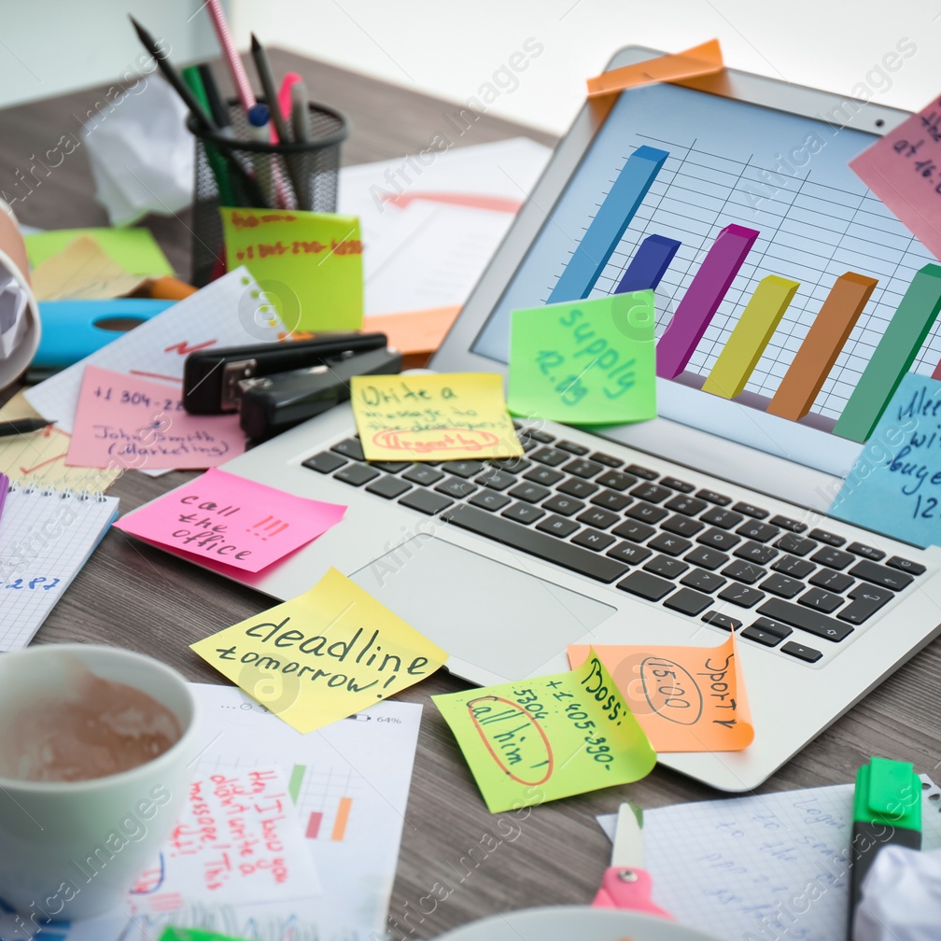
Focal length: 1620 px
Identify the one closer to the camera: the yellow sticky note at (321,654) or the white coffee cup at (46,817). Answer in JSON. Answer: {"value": "white coffee cup"}
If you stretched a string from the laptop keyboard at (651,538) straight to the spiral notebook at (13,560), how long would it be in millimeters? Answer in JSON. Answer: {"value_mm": 280}
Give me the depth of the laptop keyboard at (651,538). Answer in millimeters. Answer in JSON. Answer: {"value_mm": 723}
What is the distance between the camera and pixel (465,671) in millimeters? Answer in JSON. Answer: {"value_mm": 650}
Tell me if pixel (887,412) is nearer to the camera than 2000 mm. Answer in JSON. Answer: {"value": true}
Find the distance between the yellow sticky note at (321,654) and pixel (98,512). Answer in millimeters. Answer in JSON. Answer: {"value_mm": 151}
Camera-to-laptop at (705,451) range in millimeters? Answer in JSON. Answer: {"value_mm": 781}
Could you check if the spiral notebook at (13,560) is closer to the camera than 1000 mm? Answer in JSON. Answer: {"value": true}
